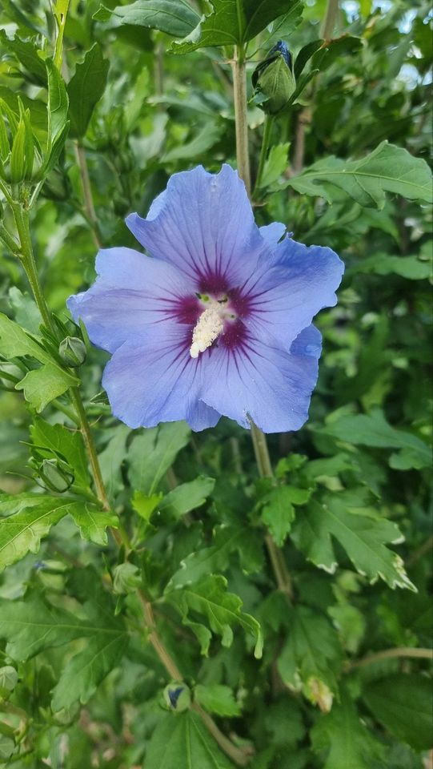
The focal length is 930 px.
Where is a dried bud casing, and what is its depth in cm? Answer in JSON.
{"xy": [274, 80], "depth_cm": 32.0}
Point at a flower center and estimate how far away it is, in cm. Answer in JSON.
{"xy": [209, 325], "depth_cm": 33.2}
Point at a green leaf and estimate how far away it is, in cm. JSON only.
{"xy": [352, 537], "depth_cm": 38.1}
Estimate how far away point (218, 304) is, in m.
0.341
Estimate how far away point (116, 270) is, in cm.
31.7
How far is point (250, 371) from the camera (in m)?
0.324
